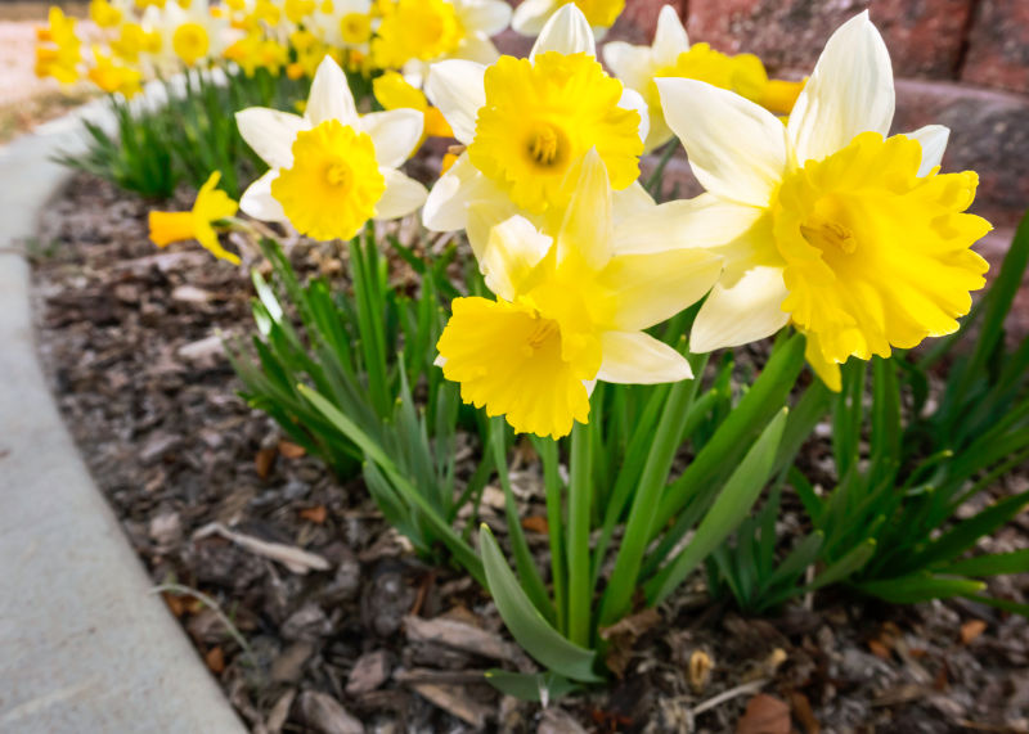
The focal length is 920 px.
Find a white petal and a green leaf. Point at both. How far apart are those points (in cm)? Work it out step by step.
White petal: at (845, 93), depth ≈ 24.9 cm
Green leaf: at (723, 510), depth ≈ 34.3 cm
Offset in the image plane ≈ 12.8 cm
Depth offset = 34.3 - 24.9 = 9.4 cm
Distance = sqrt(offset in the image plane^2 + depth offset^2) = sqrt(12.8^2 + 9.4^2) = 15.9 cm
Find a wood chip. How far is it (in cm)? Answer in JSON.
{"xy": [268, 549], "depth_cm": 48.6}
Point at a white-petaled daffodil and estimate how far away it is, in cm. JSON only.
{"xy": [827, 212], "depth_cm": 25.2}
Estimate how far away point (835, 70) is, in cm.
25.0
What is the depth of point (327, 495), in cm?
52.6
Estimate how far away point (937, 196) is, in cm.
23.9
